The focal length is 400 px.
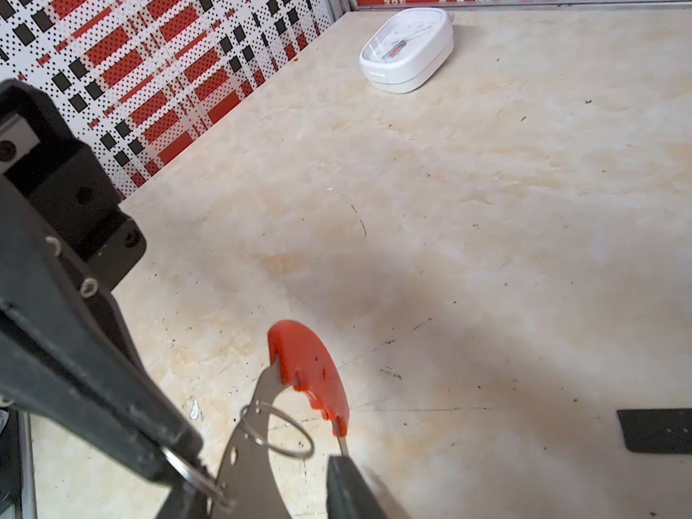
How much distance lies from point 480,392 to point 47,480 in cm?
36.2

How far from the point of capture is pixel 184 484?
0.251 ft

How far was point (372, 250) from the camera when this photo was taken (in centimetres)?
36.1

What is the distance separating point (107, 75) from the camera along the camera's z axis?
0.563 metres

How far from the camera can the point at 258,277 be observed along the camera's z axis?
383mm

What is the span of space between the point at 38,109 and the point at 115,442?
95 millimetres

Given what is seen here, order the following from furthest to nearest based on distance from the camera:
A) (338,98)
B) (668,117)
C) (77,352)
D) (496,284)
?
(338,98) > (668,117) > (496,284) > (77,352)

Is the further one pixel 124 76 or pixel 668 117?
pixel 124 76

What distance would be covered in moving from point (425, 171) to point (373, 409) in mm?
223

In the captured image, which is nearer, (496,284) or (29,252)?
(29,252)

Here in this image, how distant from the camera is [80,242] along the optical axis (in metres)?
0.128

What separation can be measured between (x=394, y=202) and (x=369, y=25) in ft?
1.319

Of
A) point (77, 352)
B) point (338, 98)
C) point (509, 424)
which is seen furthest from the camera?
point (338, 98)

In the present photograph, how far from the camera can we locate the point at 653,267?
28.6 centimetres

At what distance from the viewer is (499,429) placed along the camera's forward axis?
249 mm

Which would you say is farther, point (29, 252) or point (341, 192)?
point (341, 192)

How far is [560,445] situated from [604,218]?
0.157 meters

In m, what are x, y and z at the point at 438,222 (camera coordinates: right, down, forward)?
(0.073, -0.029, 0.359)

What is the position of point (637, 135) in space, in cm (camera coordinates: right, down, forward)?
(21.4, -8.8, 35.5)

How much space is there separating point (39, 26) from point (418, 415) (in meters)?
0.653

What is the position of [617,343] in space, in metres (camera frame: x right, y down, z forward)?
(0.149, 0.045, 0.263)

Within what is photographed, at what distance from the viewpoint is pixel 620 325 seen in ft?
0.881

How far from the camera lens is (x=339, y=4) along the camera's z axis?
76.1 cm
